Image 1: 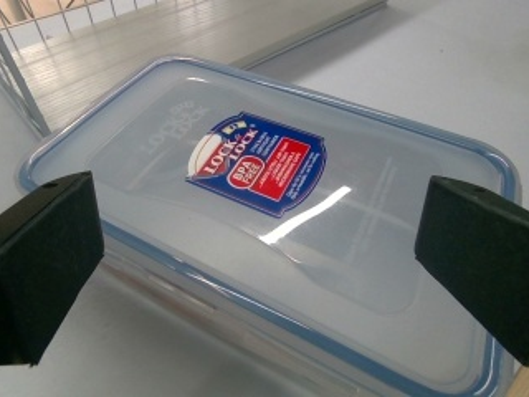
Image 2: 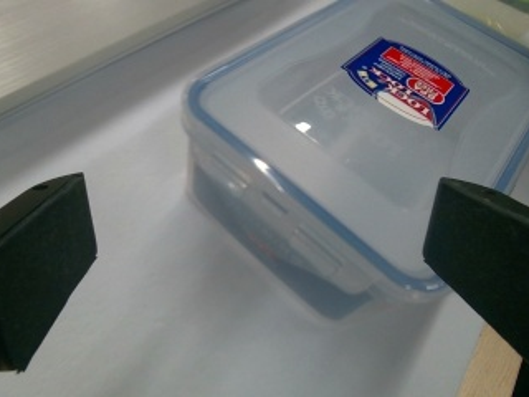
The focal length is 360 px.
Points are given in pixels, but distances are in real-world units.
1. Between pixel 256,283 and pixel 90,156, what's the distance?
approx. 11.4 cm
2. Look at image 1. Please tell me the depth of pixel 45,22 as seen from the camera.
approx. 34.2 cm
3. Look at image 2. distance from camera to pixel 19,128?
approx. 18.9 cm
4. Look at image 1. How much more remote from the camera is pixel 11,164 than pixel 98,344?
approx. 7.1 cm
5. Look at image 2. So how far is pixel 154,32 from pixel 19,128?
approx. 11.5 cm
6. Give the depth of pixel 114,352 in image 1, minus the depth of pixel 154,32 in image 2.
-8.9 cm
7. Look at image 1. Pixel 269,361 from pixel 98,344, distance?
approx. 7.9 cm
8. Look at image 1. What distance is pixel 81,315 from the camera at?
approx. 16.8 cm
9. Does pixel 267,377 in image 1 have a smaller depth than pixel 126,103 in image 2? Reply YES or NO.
YES
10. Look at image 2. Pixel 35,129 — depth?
approx. 19.1 cm
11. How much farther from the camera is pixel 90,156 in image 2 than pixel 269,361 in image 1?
2.8 cm
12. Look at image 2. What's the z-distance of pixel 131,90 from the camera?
approx. 22.5 cm
